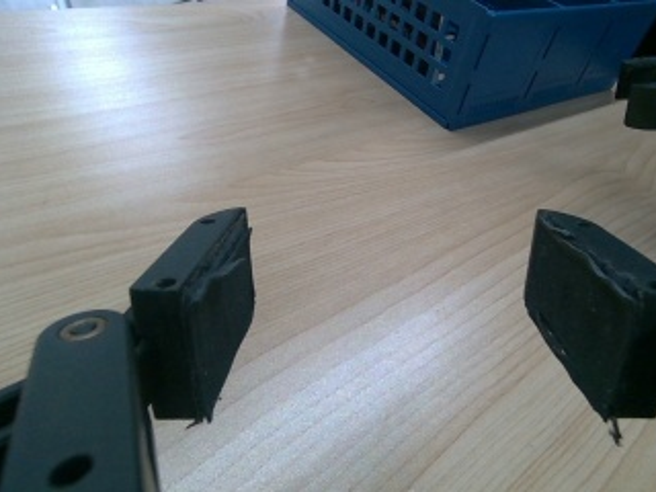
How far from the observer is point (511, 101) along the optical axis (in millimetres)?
355

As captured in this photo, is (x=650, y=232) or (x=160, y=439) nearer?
(x=160, y=439)

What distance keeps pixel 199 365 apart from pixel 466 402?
0.462ft

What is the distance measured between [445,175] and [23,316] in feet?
0.796

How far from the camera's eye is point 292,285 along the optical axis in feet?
0.709

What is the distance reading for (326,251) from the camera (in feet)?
0.771

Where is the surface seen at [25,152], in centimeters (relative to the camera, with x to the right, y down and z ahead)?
(-16.7, -5.2, 25.7)

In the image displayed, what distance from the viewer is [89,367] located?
0.065 m

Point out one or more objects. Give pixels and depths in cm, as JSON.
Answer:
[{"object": "rack", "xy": [482, 42], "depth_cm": 28.9}]

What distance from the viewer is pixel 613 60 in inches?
15.94

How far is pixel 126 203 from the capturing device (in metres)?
0.240

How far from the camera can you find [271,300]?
209mm

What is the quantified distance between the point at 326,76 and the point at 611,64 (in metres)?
0.279

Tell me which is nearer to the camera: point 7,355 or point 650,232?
point 7,355

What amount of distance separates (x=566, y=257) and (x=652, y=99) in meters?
0.217

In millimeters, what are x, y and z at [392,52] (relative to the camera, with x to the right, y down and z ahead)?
(54, -160, 362)

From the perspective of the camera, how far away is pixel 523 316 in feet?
0.723

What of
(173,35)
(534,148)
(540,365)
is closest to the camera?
(540,365)
